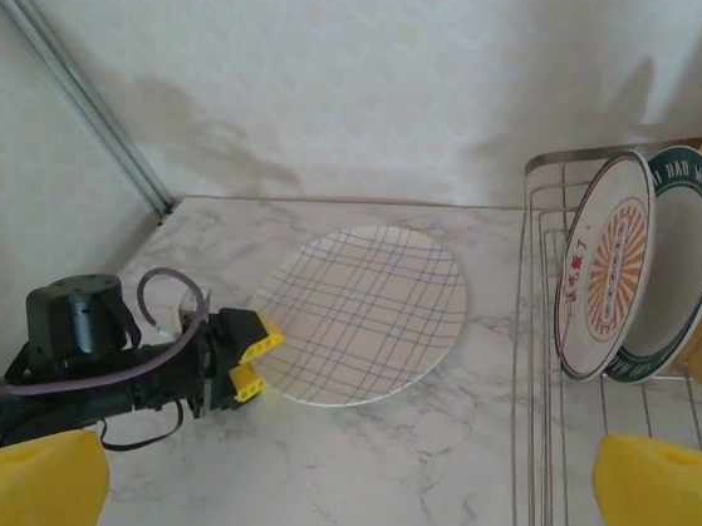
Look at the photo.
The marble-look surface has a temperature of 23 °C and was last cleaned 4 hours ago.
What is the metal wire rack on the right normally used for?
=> Holding and drying dishes
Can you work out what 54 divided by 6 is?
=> 9
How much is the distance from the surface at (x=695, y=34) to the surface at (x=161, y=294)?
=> 66.3 centimeters
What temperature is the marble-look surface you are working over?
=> 23 °C
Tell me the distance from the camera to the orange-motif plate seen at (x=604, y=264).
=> 39.7 centimeters
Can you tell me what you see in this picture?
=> A black robot arm with a yellow-tipped gripper is at the edge of a plate with a grid pattern on a marble-look surface, with more plates standing in a wire rack on the right.
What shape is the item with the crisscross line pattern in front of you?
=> It is round.
